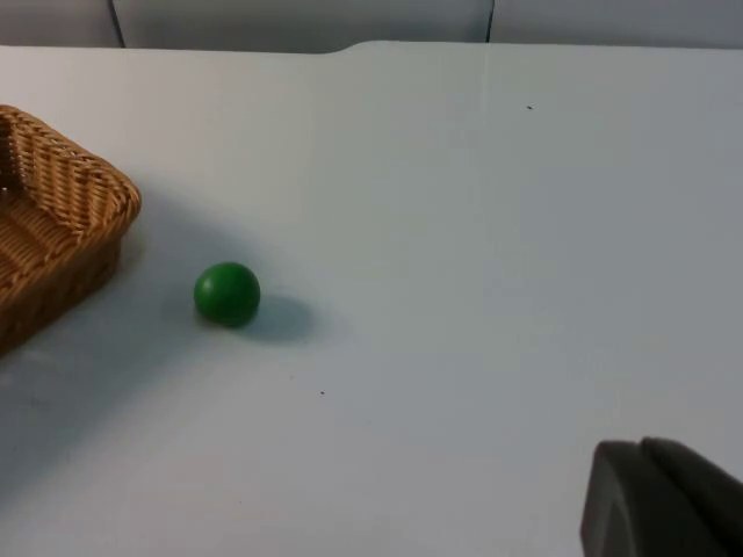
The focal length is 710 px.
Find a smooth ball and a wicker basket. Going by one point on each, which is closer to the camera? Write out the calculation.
Smooth ball: pixel (228, 289), depth ~ 47.7 cm
Wicker basket: pixel (67, 205), depth ~ 54.5 cm
Compare the depths: 47.7 < 54.5
Answer: smooth ball
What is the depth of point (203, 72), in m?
0.720
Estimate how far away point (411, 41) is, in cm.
76.4
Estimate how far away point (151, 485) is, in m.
0.417
